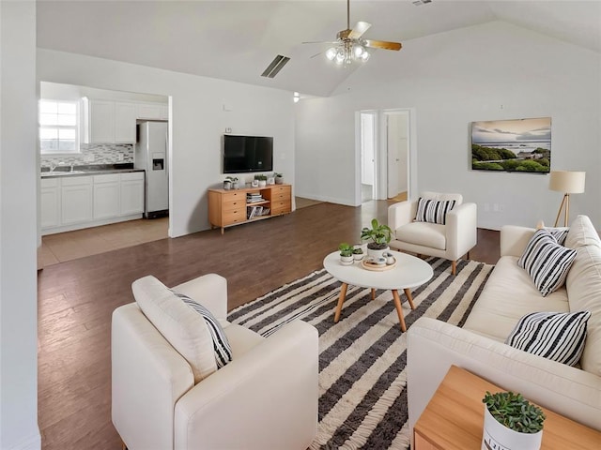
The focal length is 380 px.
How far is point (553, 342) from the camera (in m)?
1.51
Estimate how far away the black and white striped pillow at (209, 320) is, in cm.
157.4
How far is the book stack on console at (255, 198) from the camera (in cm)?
680.9
